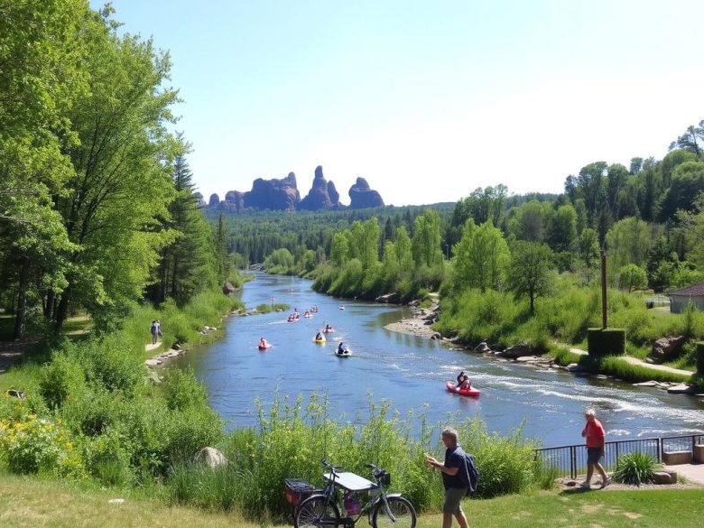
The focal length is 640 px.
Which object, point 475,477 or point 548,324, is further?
point 548,324

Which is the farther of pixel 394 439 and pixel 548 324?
pixel 548 324

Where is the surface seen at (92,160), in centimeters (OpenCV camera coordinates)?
(-1112, -445, 2682)

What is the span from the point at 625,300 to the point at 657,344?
7658 mm

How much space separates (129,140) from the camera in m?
26.9

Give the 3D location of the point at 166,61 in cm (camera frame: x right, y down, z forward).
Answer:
(-799, -871, 2718)

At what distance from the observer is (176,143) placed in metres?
28.0

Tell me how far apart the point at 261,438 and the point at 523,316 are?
3743 cm

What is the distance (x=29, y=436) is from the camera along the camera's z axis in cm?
1246

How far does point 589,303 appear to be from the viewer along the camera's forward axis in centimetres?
4463

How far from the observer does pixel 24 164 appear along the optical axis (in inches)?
391

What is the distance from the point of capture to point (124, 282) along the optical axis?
2999 centimetres

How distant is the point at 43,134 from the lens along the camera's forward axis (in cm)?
957

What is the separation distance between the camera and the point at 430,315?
6588cm

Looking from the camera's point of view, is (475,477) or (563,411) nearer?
(475,477)

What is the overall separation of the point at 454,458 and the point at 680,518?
4929 millimetres

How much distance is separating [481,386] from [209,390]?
13549 mm

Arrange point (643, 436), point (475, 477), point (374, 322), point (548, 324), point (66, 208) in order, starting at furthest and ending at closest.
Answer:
point (374, 322), point (548, 324), point (66, 208), point (643, 436), point (475, 477)

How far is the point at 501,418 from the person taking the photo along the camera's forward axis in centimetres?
2615

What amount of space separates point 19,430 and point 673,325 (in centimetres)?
3537

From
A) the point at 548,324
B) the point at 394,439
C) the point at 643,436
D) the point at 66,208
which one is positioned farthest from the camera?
the point at 548,324

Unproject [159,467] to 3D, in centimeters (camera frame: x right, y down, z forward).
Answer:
(-462, 489, 1510)

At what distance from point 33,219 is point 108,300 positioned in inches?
694
